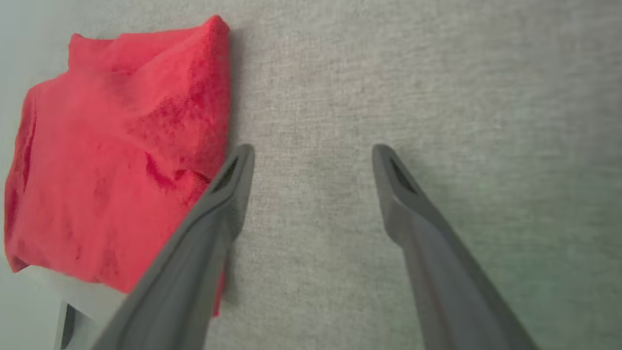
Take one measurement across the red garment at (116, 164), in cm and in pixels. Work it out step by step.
Real span ≈ 15.9 cm
Endpoints: (94, 282), (141, 33)
Span in pixels = sqrt((141 - 94)^2 + (282 - 33)^2) = 253 px
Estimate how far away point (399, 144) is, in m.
0.113
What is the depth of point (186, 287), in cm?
6.0
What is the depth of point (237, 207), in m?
0.084
